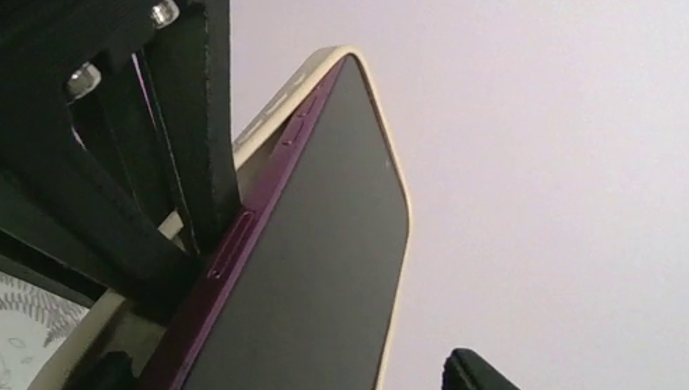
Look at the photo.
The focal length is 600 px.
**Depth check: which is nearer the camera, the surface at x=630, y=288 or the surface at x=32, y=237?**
surface at x=32, y=237

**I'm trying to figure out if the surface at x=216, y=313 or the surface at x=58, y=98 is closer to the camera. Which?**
surface at x=58, y=98

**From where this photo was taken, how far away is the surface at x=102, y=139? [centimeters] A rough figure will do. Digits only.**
12

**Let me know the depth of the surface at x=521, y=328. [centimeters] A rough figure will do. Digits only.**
50

